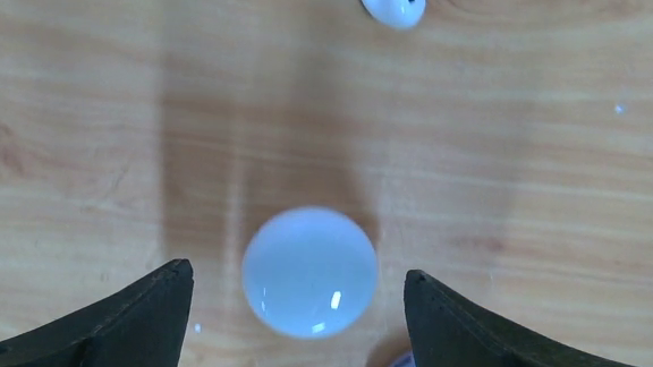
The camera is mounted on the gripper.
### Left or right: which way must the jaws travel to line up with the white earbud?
Right

